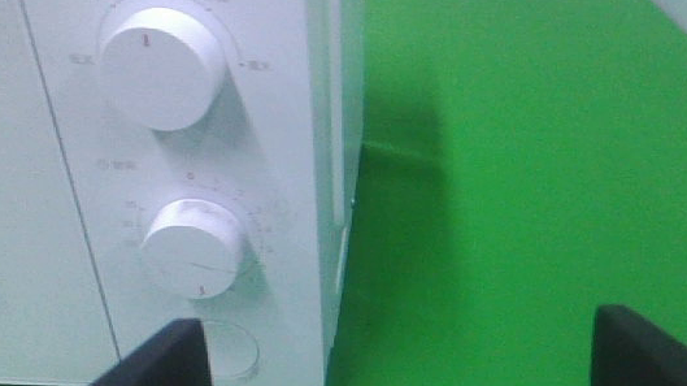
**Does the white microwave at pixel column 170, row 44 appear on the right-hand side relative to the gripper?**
No

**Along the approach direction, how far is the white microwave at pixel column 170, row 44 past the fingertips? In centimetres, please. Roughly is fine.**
11 centimetres

